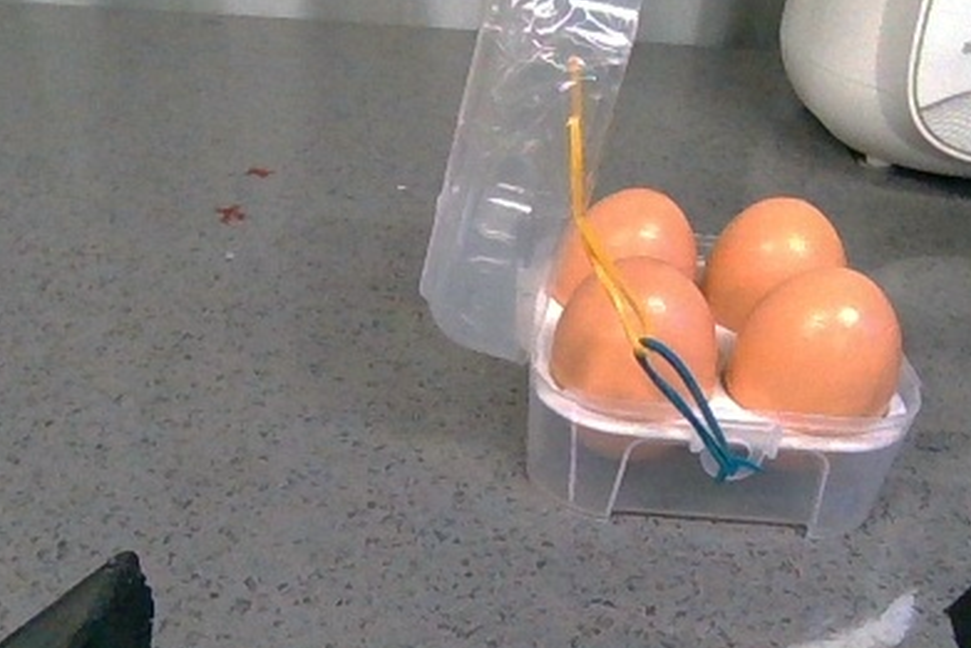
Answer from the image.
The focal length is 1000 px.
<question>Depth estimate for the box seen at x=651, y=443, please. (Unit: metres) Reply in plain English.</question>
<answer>The estimated depth of the box seen at x=651, y=443 from the camera is 0.237 m.</answer>
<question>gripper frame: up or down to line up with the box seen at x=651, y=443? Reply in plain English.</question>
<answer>In the gripper's frame, pointing straight at the box seen at x=651, y=443 requires the gripper to move down.</answer>
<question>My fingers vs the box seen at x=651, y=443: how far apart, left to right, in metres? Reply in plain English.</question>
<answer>The TCP must translate sideways to align with the box seen at x=651, y=443, by 0.036 m to the right.</answer>
